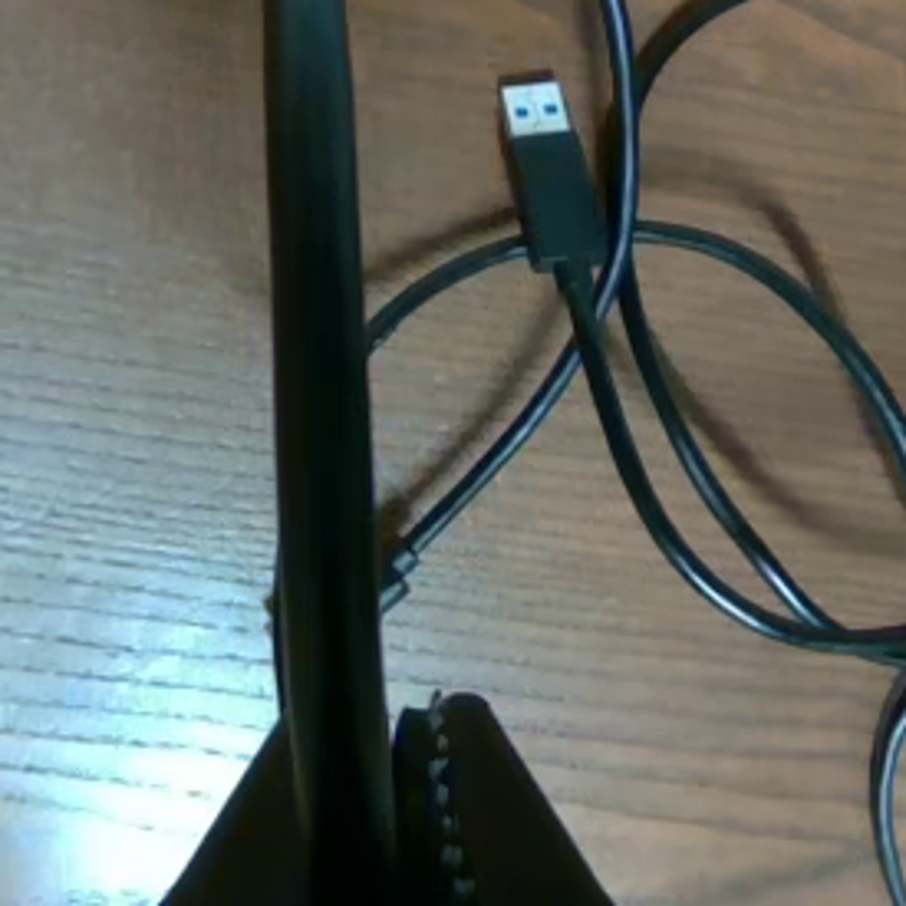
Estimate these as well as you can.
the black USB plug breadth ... 0.016 meters
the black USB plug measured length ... 0.041 meters
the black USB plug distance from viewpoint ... 0.218 meters
